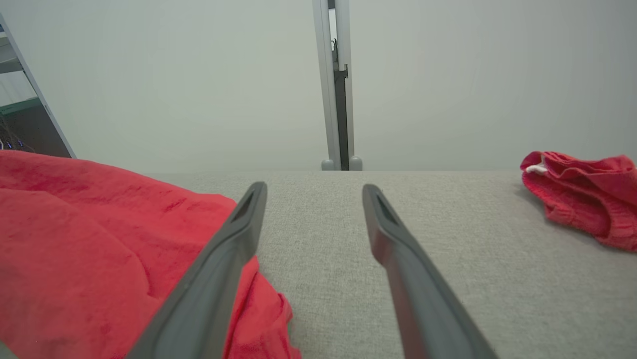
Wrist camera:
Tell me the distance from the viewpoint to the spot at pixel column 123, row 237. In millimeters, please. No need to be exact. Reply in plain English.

The camera is 219 millimetres from the spot at pixel column 123, row 237.

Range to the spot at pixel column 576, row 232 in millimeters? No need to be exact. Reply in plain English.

Roughly 223 millimetres from the viewpoint.

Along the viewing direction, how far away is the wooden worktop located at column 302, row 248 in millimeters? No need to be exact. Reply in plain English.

I don't see any wooden worktop in this image.

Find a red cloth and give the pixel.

column 582, row 196

